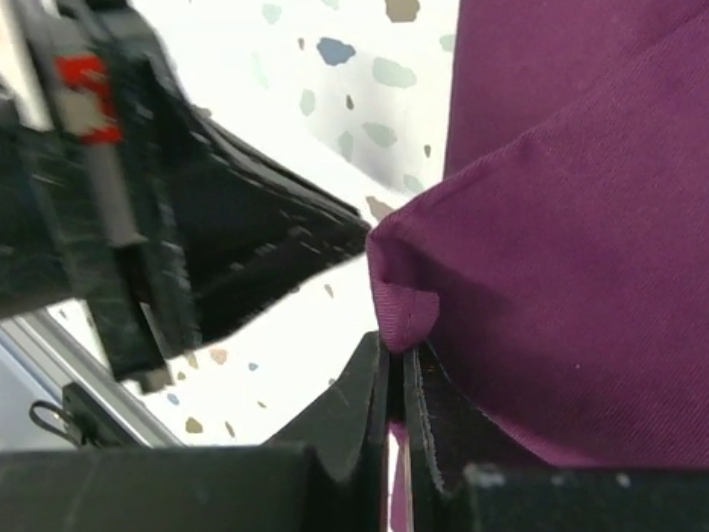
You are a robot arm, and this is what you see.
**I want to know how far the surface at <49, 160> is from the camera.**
approx. 13.2 cm

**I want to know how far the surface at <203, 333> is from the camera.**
approx. 19.4 cm

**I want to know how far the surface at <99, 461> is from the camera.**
approx. 3.4 cm

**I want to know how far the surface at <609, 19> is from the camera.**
approx. 13.5 cm

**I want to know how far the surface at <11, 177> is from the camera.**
approx. 14.6 cm

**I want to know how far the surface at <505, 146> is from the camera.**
approx. 14.1 cm

